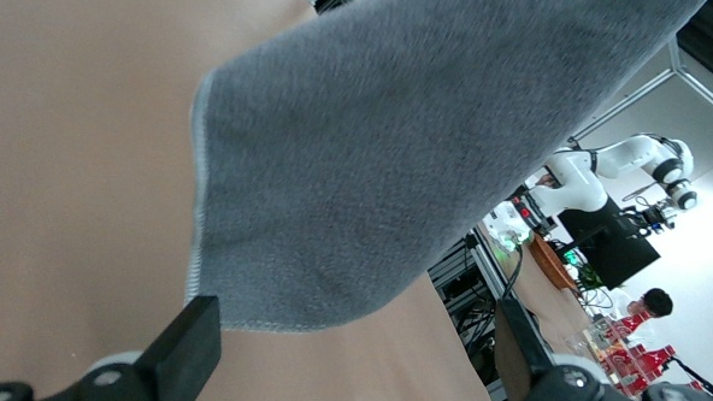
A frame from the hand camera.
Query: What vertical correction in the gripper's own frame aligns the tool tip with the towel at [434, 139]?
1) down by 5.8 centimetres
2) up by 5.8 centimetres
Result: 2
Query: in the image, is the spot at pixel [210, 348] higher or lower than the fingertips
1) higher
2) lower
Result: 2
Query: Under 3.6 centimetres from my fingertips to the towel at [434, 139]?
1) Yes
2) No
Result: 2
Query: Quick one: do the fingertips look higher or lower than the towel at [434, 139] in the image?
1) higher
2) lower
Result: 2
